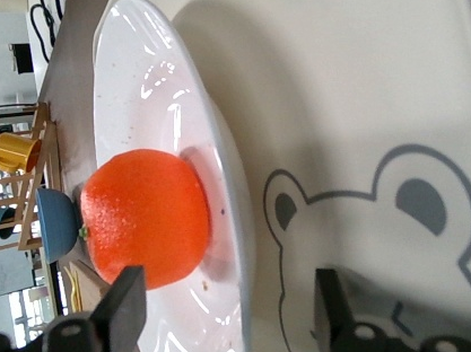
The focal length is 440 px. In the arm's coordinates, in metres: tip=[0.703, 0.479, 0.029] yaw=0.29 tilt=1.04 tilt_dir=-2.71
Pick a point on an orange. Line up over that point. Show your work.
Orange: pixel (146, 216)
Where the gripper would land: (292, 267)
Gap right in the picture ≈ -0.066 m
Gap up in the picture ≈ 0.007 m
Picture right, in the arm's axes = (cos(yaw), sin(yaw)) = (cos(0.29), sin(0.29)) = (0.958, 0.286)
Picture up, in the arm's axes = (-sin(yaw), cos(yaw)) = (-0.286, 0.958)
Move = gap right · picture right + gap up · picture up = -0.066 · (0.958, 0.286) + 0.007 · (-0.286, 0.958) = (-0.065, -0.012) m
Goal = tip + move = (0.703, 0.479) + (-0.065, -0.012) = (0.638, 0.467) m
Distance to move = √((-0.065)² + (-0.012)²) = 0.066 m
Lined up before the move (within 0.02 m)? 0.066 ≥ 0.02, so no
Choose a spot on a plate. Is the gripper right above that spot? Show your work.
Plate: pixel (153, 105)
Where the gripper would land: (292, 267)
Gap right in the picture ≈ -0.140 m
Gap up in the picture ≈ 0.047 m
Picture right, in the arm's axes = (cos(yaw), sin(yaw)) = (cos(0.29), sin(0.29)) = (0.958, 0.286)
Picture up, in the arm's axes = (-sin(yaw), cos(yaw)) = (-0.286, 0.958)
Move = gap right · picture right + gap up · picture up = -0.140 · (0.958, 0.286) + 0.047 · (-0.286, 0.958) = (-0.148, 0.005) m
Goal = tip + move = (0.703, 0.479) + (-0.148, 0.005) = (0.555, 0.484) m
Distance to move = √((-0.148)² + 0.005²) = 0.148 m
Lined up (within 0.02 m)? 0.148 ≥ 0.02, so no
